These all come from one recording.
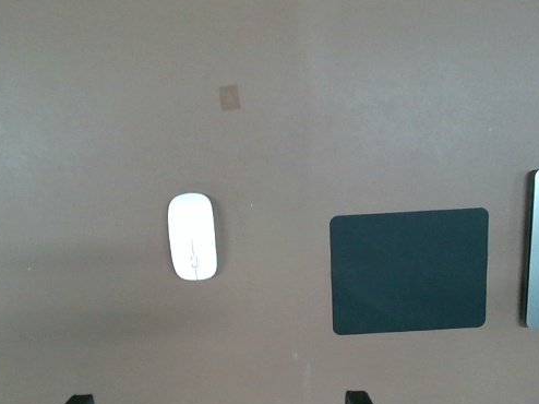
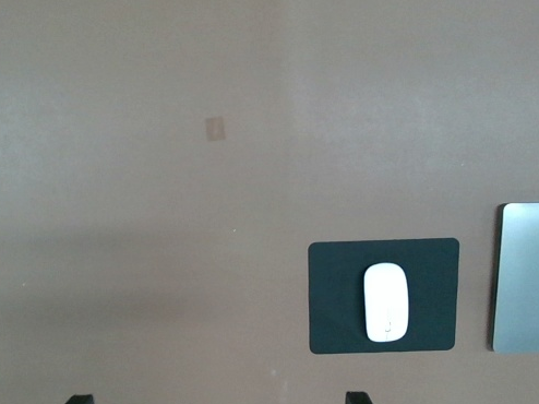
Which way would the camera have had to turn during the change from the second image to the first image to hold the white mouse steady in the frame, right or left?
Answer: left
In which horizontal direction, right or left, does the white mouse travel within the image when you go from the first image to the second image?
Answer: right
